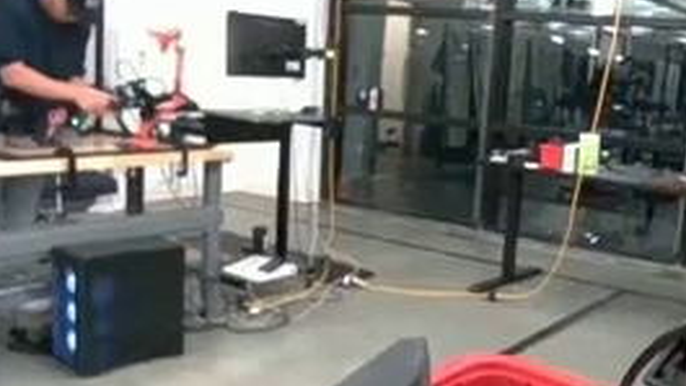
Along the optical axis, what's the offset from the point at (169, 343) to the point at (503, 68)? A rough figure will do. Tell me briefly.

The point at (503, 68) is 1.7 m farther back.

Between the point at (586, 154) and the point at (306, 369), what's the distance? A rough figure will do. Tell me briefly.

Around 2.0 m, point to point.

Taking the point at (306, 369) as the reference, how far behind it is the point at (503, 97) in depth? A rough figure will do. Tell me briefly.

That's about 1.8 m.

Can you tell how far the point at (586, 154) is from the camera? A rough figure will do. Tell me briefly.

The camera is 4.5 m from the point at (586, 154).

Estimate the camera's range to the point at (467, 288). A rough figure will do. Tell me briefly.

I'd say 4.8 m.

